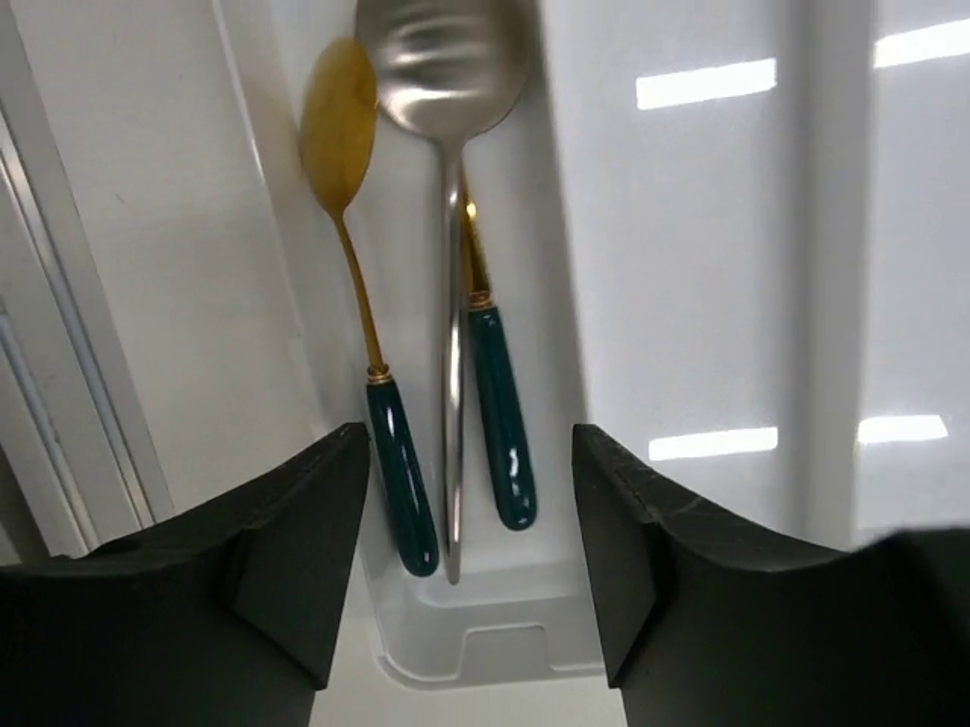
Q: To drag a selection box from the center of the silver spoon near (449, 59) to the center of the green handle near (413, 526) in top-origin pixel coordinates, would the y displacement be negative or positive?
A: Positive
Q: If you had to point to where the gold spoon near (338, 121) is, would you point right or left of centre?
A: Left
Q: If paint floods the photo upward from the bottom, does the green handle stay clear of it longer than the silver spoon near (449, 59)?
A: No
